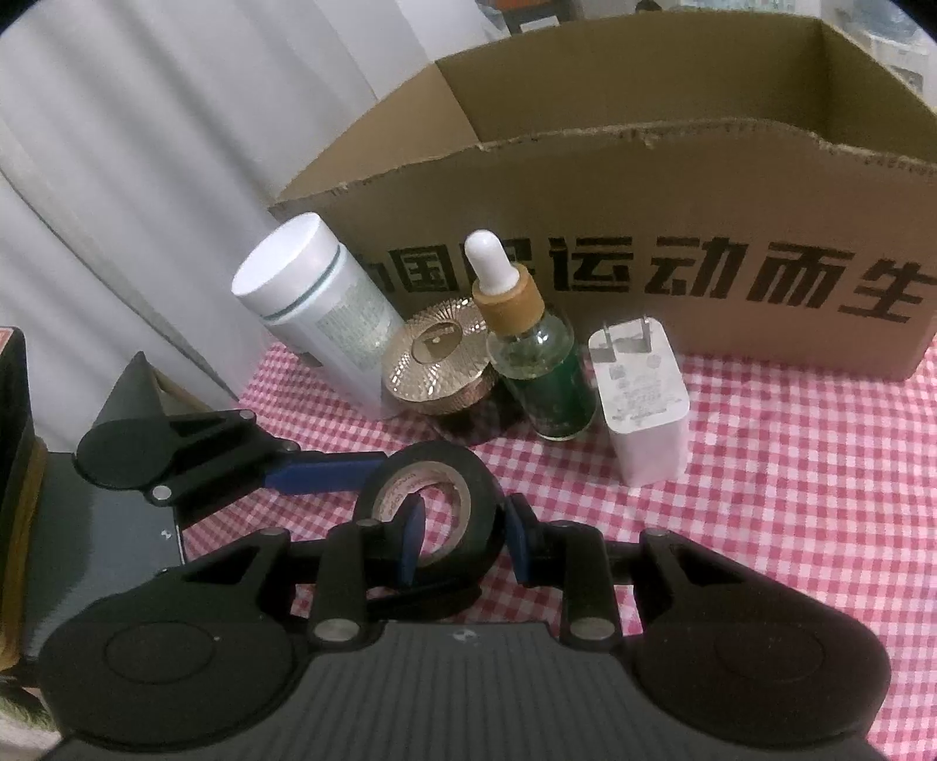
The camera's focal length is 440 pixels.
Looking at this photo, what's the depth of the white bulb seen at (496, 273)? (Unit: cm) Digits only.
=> 12.6
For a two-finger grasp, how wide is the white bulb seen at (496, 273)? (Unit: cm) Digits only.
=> 1.1
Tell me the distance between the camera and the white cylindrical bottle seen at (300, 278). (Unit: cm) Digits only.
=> 16.1
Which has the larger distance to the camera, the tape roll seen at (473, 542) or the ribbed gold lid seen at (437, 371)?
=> ribbed gold lid
